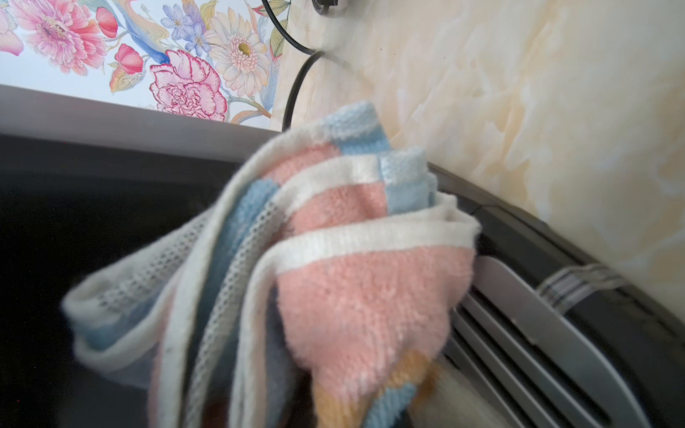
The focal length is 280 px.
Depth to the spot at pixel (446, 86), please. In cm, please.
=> 14.4 cm
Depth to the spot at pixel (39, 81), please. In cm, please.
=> 47.8 cm
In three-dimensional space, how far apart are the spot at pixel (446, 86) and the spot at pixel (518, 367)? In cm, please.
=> 12.2 cm
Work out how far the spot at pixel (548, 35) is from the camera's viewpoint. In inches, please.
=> 4.0 in
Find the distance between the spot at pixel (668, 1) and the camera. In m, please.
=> 0.073 m
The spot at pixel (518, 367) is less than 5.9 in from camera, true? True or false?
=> true
